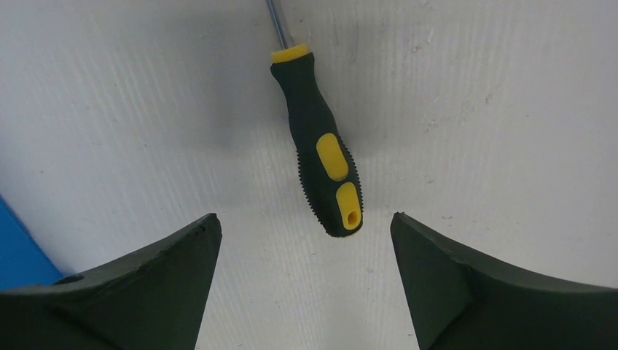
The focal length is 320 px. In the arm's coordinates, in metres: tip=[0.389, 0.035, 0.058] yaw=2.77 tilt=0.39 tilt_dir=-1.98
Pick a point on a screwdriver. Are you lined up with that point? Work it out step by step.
Screwdriver: at (327, 168)
Where the gripper would land: (306, 201)
Offset right in the picture ≈ 0.010 m
Offset up in the picture ≈ 0.021 m
Picture right, in the arm's axes = (cos(yaw), sin(yaw)) = (cos(2.77), sin(2.77)) = (-0.932, 0.363)
Picture up, in the arm's axes = (-sin(yaw), cos(yaw)) = (-0.363, -0.932)
Move = offset right * picture right + offset up * picture up = 0.010 * (-0.932, 0.363) + 0.021 * (-0.363, -0.932) = (-0.017, -0.016) m
Goal = tip + move = (0.389, 0.035) + (-0.017, -0.016) = (0.372, 0.019) m
Length of the move = sqrt((-0.017)^2 + (-0.016)^2) = 0.023 m
Lined up (within 0.02 m)? 0.023 >= 0.02, so no
